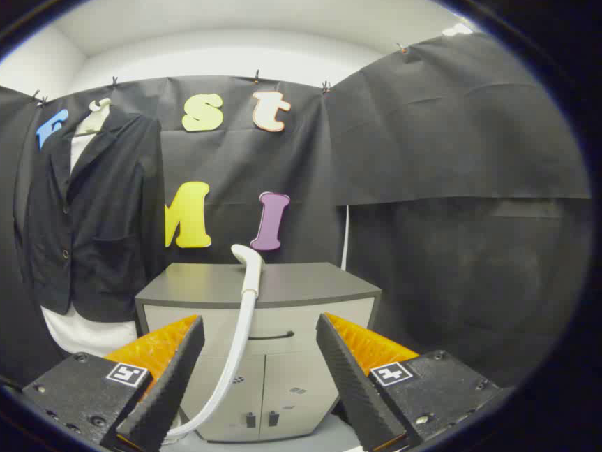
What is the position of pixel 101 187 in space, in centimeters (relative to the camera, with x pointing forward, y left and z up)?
(36.2, 43.9, 10.9)

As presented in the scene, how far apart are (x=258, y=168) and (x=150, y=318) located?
0.810m

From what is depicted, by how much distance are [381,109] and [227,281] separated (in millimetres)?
844

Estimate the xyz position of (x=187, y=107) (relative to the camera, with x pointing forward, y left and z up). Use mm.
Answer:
(814, 484, 630)

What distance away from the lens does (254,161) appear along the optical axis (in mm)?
949

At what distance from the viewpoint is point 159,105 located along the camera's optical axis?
75.3 cm

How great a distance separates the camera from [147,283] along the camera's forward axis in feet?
1.455

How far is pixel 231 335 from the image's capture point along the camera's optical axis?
0.388m

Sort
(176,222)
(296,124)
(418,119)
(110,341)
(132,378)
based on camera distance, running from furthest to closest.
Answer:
(296,124) > (176,222) > (418,119) > (110,341) > (132,378)

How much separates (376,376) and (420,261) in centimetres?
72.9

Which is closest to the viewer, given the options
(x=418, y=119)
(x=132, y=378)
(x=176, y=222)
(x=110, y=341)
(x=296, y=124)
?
(x=132, y=378)

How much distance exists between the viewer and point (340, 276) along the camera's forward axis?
611 millimetres

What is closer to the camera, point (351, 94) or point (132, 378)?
point (132, 378)

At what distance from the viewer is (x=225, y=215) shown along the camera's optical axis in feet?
3.004

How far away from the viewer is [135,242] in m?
0.411

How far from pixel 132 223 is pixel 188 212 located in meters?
0.430

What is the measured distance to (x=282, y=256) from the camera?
1074 millimetres

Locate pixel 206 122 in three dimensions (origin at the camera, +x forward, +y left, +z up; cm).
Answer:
(85.9, 39.5, 53.7)

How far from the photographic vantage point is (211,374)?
0.386 metres

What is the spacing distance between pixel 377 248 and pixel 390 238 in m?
0.089

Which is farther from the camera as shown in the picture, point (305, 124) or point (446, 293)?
point (305, 124)

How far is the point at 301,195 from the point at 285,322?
2.450 ft

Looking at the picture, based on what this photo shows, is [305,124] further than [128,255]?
Yes
